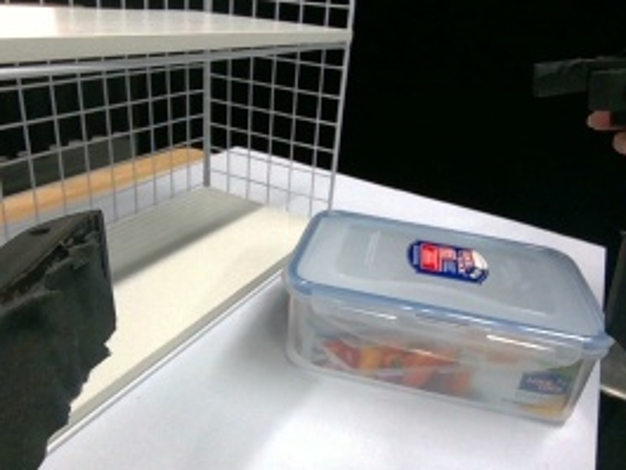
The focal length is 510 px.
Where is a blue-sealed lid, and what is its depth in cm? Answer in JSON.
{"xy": [464, 279], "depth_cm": 32.7}
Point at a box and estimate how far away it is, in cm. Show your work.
Pixel: (442, 312)
Opposite edges: (285, 277), (608, 348)
Size in pixels = sqrt((608 - 285)^2 + (348 - 277)^2) = 331 px
Physical size ≈ 18.5 cm
Depth = focal length * physical size / size in pixels = 510 * 18.5 / 331 = 28.5 cm
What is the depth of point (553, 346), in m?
0.283
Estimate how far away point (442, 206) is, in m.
0.622
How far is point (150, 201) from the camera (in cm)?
53.4
